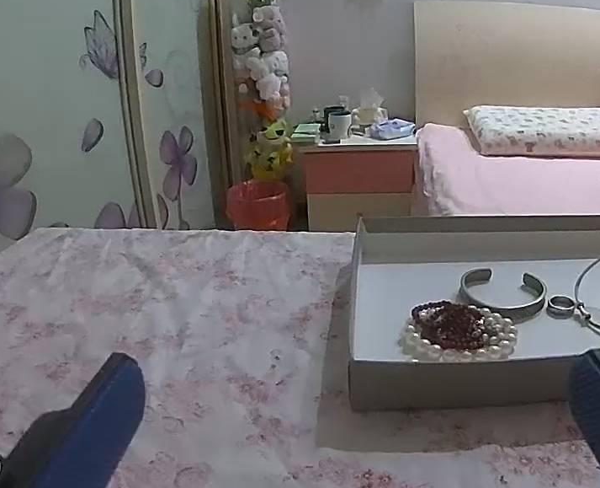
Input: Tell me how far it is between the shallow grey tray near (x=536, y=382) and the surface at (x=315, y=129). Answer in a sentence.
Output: The 3D distance between the shallow grey tray near (x=536, y=382) and the surface at (x=315, y=129) comes to 1.89 m.
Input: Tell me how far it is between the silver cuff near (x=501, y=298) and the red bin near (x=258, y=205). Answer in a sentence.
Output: The 3D distance between the silver cuff near (x=501, y=298) and the red bin near (x=258, y=205) comes to 1.68 m.
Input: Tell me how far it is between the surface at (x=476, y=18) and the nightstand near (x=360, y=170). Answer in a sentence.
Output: The 3D distance between the surface at (x=476, y=18) and the nightstand near (x=360, y=170) comes to 0.83 m.
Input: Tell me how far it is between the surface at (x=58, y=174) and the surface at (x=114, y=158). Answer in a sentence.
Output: The 3D distance between the surface at (x=58, y=174) and the surface at (x=114, y=158) comes to 0.30 m.
